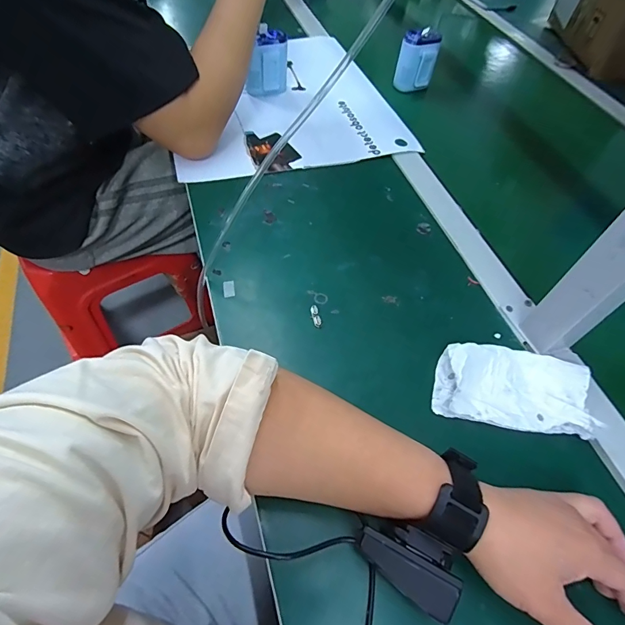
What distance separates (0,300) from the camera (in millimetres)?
1312

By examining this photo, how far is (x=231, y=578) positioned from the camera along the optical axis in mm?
437

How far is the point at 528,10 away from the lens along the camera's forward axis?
116.1cm

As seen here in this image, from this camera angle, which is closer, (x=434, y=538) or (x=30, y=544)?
(x=30, y=544)

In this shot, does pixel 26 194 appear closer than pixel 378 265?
No

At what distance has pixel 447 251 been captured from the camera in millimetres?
480

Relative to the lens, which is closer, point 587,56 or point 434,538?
point 434,538

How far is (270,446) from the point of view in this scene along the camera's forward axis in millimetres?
271

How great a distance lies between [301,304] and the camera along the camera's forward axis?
16.44 inches

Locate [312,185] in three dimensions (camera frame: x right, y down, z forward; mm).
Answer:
(0, -172, 534)

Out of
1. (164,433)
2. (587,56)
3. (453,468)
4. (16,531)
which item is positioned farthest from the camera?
(587,56)

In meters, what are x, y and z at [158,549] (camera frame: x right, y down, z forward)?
(-0.178, 0.274, 0.458)

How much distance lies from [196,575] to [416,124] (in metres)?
1.15

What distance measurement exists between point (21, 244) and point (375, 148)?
58.2 cm

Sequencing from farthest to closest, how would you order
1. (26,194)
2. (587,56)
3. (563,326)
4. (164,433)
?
(587,56) > (26,194) > (563,326) > (164,433)

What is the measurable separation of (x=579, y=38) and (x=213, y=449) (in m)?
1.05

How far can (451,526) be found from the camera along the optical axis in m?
0.25

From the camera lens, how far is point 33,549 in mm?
160

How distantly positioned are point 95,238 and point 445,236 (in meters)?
0.54

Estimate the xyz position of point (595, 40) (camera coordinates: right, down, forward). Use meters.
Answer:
(0.552, -0.531, 0.772)

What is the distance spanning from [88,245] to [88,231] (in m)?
0.03

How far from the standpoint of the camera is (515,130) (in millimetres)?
941

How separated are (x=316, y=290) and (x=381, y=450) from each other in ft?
0.66
